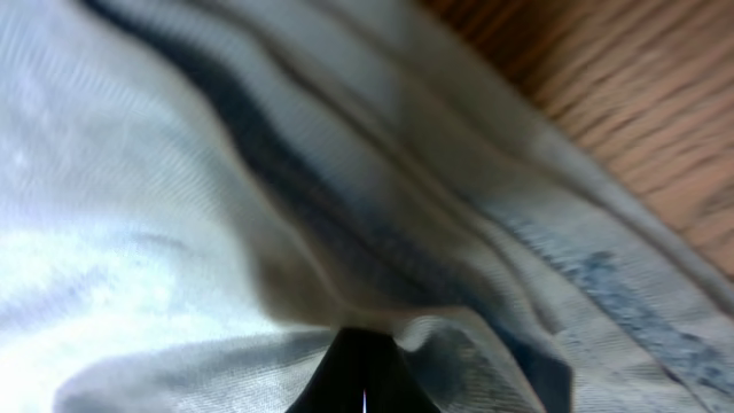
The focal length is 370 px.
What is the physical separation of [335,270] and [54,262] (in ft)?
0.233

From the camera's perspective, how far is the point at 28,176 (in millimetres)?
76

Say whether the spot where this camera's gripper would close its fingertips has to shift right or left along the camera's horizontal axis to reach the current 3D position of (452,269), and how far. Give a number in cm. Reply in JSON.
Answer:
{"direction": "right", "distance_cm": 1.8}

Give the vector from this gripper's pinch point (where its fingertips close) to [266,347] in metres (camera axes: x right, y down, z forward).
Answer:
(-0.027, 0.004, 0.008)

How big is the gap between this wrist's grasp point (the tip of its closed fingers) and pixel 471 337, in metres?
0.027

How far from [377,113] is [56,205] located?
73mm

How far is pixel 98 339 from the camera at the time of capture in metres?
0.111

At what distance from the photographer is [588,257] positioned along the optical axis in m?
0.069

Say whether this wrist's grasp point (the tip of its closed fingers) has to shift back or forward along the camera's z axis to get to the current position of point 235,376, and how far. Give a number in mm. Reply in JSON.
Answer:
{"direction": "forward", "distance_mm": 18}

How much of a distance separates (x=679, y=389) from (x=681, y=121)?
0.069m

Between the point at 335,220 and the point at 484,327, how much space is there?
0.043 metres

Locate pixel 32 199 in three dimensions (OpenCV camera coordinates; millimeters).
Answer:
(-71, -1, 79)

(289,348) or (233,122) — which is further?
(289,348)

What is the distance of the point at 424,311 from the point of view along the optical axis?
8.5cm

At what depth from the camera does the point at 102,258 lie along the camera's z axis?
0.089 metres

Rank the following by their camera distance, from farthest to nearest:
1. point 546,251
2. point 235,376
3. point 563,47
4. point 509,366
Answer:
point 235,376
point 509,366
point 546,251
point 563,47

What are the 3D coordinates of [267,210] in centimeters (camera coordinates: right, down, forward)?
(-1.9, 0.1, 7.5)

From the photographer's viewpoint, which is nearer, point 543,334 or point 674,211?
point 674,211

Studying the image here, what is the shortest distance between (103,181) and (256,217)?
0.105 feet

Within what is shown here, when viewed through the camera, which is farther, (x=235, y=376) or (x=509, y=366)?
(x=235, y=376)

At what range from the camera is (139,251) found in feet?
0.283

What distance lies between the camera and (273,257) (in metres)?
0.082

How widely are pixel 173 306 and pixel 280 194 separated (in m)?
0.049

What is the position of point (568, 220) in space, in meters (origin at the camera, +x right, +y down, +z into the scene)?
(0.036, 0.003, 0.065)

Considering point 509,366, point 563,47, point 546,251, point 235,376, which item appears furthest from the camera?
point 235,376

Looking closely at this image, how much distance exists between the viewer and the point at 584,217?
6.4 cm

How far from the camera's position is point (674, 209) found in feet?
0.197
